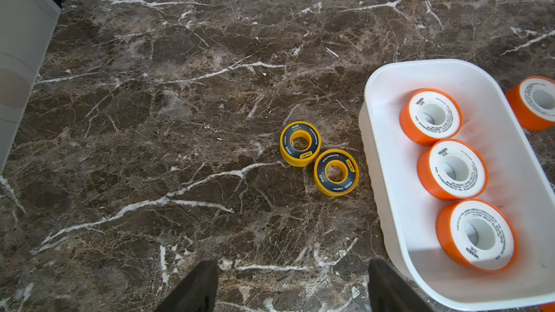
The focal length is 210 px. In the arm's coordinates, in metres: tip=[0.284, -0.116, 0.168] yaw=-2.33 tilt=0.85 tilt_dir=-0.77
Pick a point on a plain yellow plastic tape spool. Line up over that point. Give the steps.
Plain yellow plastic tape spool: at (298, 158)
Where the gripper would land: (289, 252)
Error right in the picture ≈ 0.010 m
Error up in the picture ≈ 0.104 m
Picture right, in the arm's axes = (cos(yaw), sin(yaw)) = (cos(-2.33), sin(-2.33)) = (-0.688, -0.725)
Picture up, in the arm's axes = (-sin(yaw), cos(yaw)) = (0.725, -0.688)
Move = error right × picture right + error up × picture up = 0.010 × (-0.688, -0.725) + 0.104 × (0.725, -0.688) = (0.069, -0.079) m
Goal = tip + move = (0.284, -0.116) + (0.069, -0.079) = (0.353, -0.195) m
Distance to move = √(0.069² + (-0.079)²) = 0.105 m
Lined up before moving (within 0.02 m)? 0.105 ≥ 0.02, so no
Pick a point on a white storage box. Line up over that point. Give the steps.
White storage box: at (537, 211)
Where the gripper would land: (289, 252)
Error right in the picture ≈ 0.254 m
Error up in the picture ≈ 0.038 m
Picture right, in the arm's axes = (cos(yaw), sin(yaw)) = (cos(-2.33), sin(-2.33)) = (-0.688, -0.725)
Picture up, in the arm's axes = (-sin(yaw), cos(yaw)) = (0.725, -0.688)
Move = error right × picture right + error up × picture up = 0.254 × (-0.688, -0.725) + 0.038 × (0.725, -0.688) = (-0.147, -0.210) m
Goal = tip + move = (0.284, -0.116) + (-0.147, -0.210) = (0.137, -0.326) m
Distance to move = √((-0.147)² + (-0.210)²) = 0.256 m
Lined up before moving (within 0.02 m)? 0.256 ≥ 0.02, so no
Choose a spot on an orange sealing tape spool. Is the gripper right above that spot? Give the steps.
Orange sealing tape spool: at (430, 114)
Where the gripper would land: (289, 252)
Error right in the picture ≈ 0.193 m
Error up in the picture ≈ 0.163 m
Picture right, in the arm's axes = (cos(yaw), sin(yaw)) = (cos(-2.33), sin(-2.33)) = (-0.688, -0.725)
Picture up, in the arm's axes = (-sin(yaw), cos(yaw)) = (0.725, -0.688)
Move = error right × picture right + error up × picture up = 0.193 × (-0.688, -0.725) + 0.163 × (0.725, -0.688) = (-0.015, -0.252) m
Goal = tip + move = (0.284, -0.116) + (-0.015, -0.252) = (0.269, -0.368) m
Distance to move = √((-0.015)² + (-0.252)²) = 0.252 m
Lined up (within 0.02 m)? 0.252 ≥ 0.02, so no
